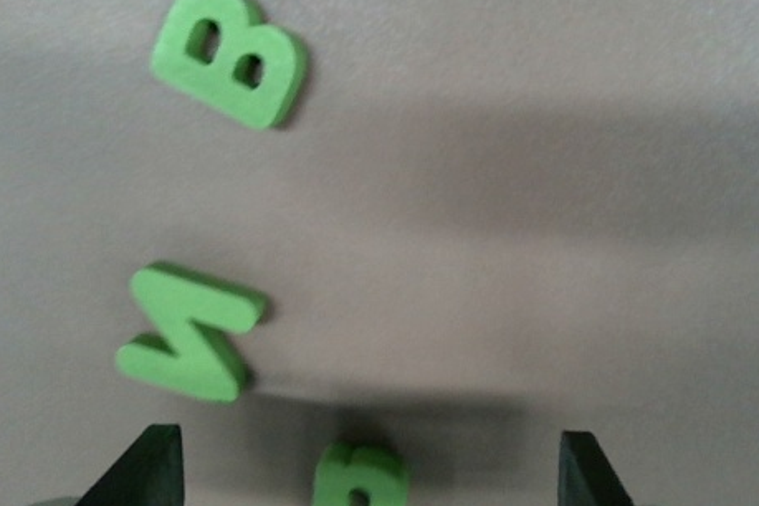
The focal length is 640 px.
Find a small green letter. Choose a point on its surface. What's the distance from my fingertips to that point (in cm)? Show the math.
Where the fingertips would meet: pixel (371, 460), depth ~ 16.4 cm
Small green letter: pixel (387, 496), depth ~ 16.1 cm
Forward = object depth - fingertip depth = 16.1 - 16.4 = -0.3 cm
Right of the fingertips ~ 0.4 cm
Down from the fingertips ~ 0.8 cm
Distance = sqrt(forward**2 + right**2 + down**2) = sqrt((-0.3)**2 + 0.4**2 + 0.8**2) = 0.9 cm
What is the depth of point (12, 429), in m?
0.174
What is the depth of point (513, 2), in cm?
14.0
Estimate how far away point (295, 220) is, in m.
0.155
